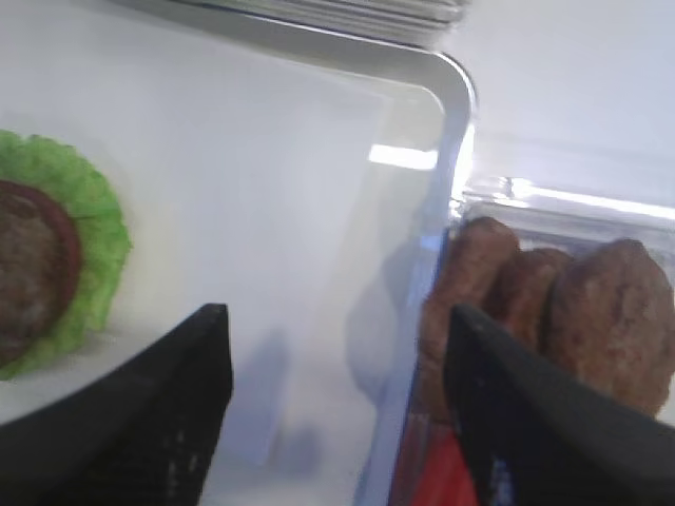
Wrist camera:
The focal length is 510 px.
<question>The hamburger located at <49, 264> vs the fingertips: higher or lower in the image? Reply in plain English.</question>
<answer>In the image, the hamburger located at <49, 264> appears higher than the fingertips.</answer>
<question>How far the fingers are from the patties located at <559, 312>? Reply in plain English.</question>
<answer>It measures 4.9 in.</answer>
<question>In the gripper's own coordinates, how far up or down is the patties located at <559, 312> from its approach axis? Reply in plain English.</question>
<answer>For the arm to point straight at the patties located at <559, 312>, its up/down shift in the gripper frame is 1.4 in down.</answer>
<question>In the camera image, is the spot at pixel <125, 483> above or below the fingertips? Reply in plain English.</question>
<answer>The spot at pixel <125, 483> appears below the fingertips in the camera image.</answer>
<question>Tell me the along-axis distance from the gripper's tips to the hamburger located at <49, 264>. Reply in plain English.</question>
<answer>Still 4.2 in.</answer>
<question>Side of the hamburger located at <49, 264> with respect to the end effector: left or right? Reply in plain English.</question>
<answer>I'm going with left.</answer>
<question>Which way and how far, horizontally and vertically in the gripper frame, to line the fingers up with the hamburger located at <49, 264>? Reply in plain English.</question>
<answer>You'd move 5.1 in to the left and 1.1 in down.</answer>
